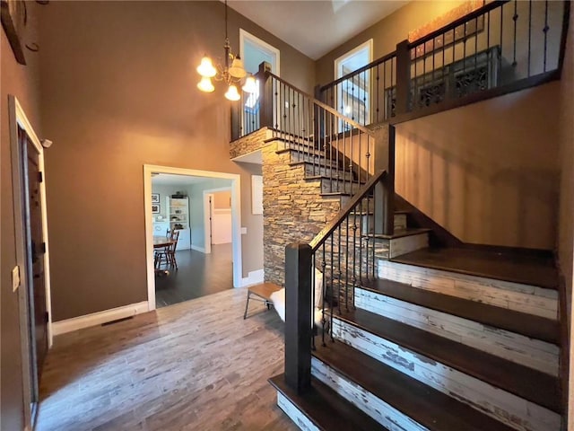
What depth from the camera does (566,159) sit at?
1.35 m

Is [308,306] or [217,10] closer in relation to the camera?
[308,306]

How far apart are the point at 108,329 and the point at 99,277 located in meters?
0.67

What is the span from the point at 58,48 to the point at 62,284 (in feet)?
9.28

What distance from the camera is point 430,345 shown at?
4.50ft

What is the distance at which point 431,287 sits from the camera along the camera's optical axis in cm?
177

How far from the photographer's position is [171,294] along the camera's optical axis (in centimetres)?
401

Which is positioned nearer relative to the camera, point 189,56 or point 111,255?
point 111,255

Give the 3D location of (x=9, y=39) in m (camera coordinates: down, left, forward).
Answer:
(-1.01, 1.59, 1.32)

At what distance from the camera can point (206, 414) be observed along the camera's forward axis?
1669mm

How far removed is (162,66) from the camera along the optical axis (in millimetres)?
3521

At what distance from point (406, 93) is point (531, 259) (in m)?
2.26

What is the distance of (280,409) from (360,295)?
1032mm

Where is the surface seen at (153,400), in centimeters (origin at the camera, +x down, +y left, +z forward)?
(143, 103, 178)

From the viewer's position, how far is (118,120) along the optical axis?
10.3ft

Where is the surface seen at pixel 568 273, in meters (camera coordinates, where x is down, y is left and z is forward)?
(0.26, -1.24, 1.02)

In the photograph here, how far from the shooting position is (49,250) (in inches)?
107

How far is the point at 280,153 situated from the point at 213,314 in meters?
2.48

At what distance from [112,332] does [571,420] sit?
3699mm

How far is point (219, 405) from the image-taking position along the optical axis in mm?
1744

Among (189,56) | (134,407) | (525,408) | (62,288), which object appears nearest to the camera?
(525,408)

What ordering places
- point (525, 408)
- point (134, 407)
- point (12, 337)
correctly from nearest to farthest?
point (525, 408), point (12, 337), point (134, 407)

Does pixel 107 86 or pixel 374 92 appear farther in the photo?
pixel 374 92
